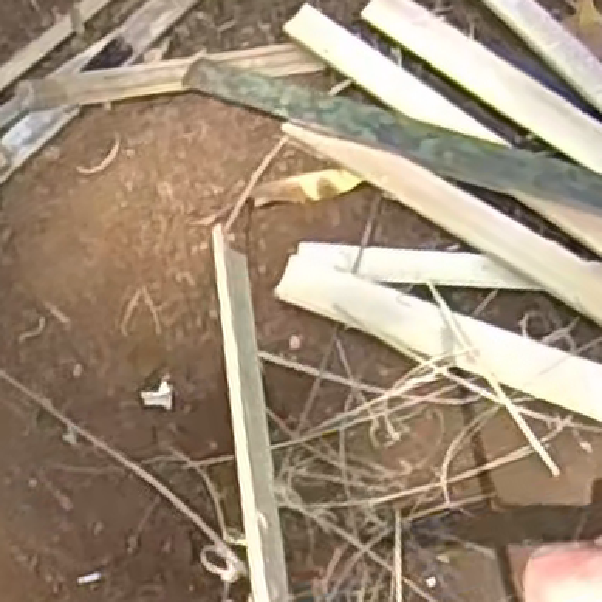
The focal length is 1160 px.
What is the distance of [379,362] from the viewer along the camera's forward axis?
882mm

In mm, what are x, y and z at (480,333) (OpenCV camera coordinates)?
(132, 23, 851)

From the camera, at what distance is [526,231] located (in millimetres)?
880

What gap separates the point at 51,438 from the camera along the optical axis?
0.88 metres

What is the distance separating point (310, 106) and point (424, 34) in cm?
12.4

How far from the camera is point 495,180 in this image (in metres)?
0.89

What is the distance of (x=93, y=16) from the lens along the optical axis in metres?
1.00

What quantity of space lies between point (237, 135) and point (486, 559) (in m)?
0.39

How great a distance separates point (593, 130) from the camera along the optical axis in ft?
2.92

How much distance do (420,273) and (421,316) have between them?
0.04 m

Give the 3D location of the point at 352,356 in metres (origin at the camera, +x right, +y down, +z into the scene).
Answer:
(0.039, 0.041, 0.885)

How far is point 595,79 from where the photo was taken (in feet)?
2.99

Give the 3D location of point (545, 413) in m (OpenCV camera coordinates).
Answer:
(0.175, 0.080, 0.833)

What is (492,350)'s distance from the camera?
0.85 metres

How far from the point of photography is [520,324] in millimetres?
875

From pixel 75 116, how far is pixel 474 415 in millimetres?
406
